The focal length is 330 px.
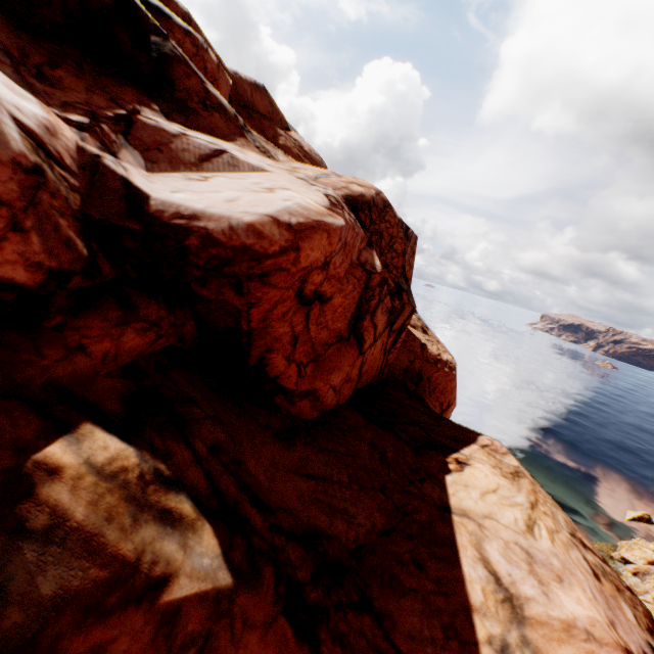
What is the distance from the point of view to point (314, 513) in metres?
6.66

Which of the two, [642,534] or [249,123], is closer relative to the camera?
[249,123]

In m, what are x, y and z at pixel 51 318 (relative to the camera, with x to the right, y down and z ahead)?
(-4.44, -0.14, 5.27)

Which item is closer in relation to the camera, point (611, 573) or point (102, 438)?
point (102, 438)

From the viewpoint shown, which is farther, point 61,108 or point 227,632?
point 61,108

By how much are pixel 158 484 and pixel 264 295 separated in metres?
4.08

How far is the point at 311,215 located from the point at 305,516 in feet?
21.6

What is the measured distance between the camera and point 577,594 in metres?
6.61

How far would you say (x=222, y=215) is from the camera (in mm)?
6816

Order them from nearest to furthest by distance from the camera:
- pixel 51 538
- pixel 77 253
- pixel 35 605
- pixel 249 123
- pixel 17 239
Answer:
pixel 35 605 < pixel 51 538 < pixel 17 239 < pixel 77 253 < pixel 249 123

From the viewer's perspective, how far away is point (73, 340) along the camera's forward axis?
5496 mm

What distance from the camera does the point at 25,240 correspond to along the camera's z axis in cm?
505

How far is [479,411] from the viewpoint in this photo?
186ft

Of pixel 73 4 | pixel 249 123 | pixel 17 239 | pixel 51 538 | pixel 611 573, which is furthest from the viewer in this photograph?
pixel 249 123

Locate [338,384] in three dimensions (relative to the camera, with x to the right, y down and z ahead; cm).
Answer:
(37, 183, 1036)

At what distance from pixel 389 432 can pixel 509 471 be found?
361cm

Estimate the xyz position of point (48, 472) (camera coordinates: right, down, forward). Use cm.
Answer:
(-350, 183, 411)

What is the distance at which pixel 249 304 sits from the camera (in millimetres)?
7332

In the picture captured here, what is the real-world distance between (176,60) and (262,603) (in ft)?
53.1

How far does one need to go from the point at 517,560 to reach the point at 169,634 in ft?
22.5

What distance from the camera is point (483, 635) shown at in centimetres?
586

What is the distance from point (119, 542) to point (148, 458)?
4.28ft

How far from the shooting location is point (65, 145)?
254 inches
